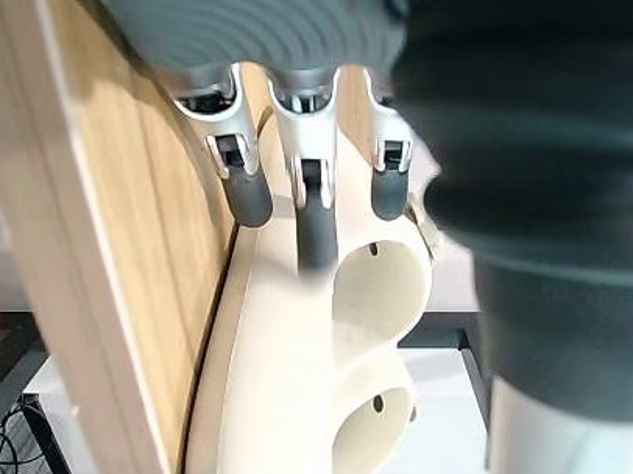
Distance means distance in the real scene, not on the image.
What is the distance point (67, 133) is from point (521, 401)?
0.228 ft

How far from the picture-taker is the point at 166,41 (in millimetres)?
72

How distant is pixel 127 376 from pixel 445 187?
53 mm

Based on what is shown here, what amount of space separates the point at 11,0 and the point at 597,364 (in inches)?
3.04

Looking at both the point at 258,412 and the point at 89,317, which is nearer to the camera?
the point at 89,317

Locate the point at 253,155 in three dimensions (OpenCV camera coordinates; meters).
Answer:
(-0.014, -0.018, 0.110)

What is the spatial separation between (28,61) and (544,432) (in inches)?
3.17

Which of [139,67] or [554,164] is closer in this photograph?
[554,164]

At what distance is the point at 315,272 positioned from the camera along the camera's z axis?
11.7 centimetres

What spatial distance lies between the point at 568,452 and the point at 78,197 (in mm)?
75

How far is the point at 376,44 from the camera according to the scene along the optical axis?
0.228 feet

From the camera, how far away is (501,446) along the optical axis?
7.6 cm

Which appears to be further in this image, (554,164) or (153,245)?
(153,245)

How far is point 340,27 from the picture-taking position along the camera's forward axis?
6.9 centimetres

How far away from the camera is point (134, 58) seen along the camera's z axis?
0.073 meters

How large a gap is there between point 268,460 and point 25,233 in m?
0.055

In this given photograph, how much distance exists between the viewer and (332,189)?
11.5 centimetres

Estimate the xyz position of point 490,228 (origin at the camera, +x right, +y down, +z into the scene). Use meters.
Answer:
(0.023, -0.001, 0.060)

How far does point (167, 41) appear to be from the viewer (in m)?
0.072

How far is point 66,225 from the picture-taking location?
0.061m

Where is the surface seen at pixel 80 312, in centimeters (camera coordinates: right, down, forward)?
(-3.2, 1.0, 6.5)
